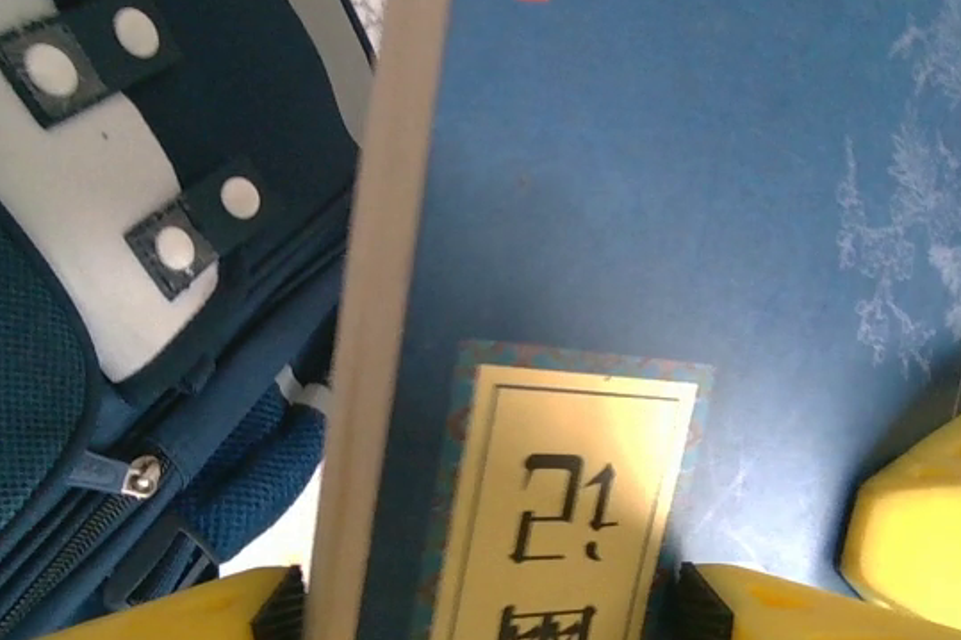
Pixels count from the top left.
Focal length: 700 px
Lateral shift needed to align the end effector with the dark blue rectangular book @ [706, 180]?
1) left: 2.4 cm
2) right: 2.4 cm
2
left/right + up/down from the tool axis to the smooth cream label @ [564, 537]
Right: 0.8 cm and up: 1.7 cm
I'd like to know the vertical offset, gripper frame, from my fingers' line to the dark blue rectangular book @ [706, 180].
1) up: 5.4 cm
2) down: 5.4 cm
1
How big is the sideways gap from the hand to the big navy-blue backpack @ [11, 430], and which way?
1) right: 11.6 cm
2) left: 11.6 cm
2
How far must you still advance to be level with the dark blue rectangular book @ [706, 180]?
1.1 cm
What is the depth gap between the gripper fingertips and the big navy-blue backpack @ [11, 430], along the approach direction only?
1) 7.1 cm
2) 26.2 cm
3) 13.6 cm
1
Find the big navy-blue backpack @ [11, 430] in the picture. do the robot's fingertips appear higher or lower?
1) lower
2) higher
1
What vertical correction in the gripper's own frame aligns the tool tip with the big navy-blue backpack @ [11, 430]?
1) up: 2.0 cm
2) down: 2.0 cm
2
